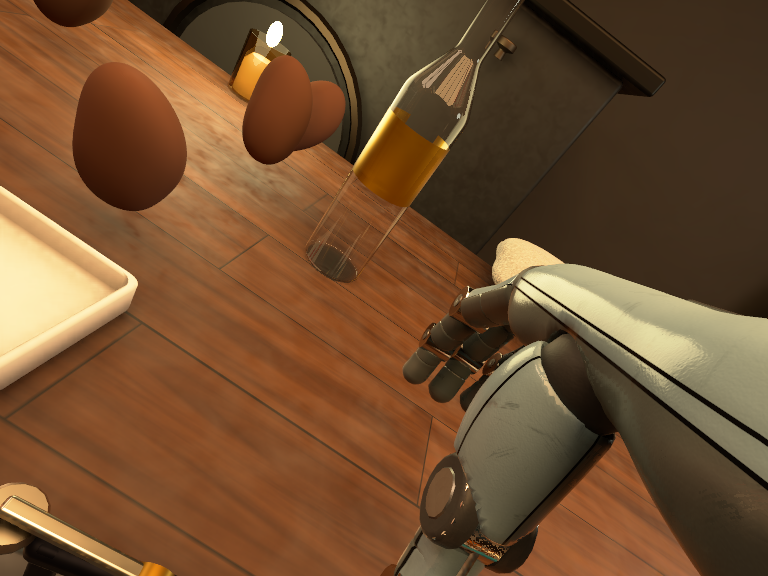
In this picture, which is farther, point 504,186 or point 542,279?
point 504,186

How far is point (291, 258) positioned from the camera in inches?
24.39

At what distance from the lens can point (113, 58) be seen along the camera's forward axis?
763mm

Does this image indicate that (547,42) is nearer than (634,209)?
Yes

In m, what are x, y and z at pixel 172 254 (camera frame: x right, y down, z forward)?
(-0.238, -0.038, 0.490)

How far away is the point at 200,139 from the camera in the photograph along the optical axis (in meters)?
0.726

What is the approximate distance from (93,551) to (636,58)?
50.33 inches

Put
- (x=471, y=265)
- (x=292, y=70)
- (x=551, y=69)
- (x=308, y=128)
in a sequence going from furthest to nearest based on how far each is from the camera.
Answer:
(x=551, y=69) → (x=471, y=265) → (x=308, y=128) → (x=292, y=70)

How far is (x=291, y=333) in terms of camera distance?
505 millimetres

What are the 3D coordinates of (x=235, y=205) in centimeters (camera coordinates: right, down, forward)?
(-21.8, -12.1, 63.8)

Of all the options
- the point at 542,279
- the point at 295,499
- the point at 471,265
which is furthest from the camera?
the point at 471,265

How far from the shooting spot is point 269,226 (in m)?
0.649

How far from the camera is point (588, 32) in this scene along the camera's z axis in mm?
1019

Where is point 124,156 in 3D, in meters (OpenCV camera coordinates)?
(-0.206, -0.104, 0.345)

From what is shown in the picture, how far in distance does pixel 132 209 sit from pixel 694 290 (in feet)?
7.397

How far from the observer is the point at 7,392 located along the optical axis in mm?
300

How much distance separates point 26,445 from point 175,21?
51.63 inches

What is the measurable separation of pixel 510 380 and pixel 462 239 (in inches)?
49.86

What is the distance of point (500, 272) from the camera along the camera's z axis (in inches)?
33.79

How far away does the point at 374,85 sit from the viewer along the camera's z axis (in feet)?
3.969

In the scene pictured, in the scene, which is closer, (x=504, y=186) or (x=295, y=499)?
(x=295, y=499)

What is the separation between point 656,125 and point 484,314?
197.2 centimetres

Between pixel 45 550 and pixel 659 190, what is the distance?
2149mm
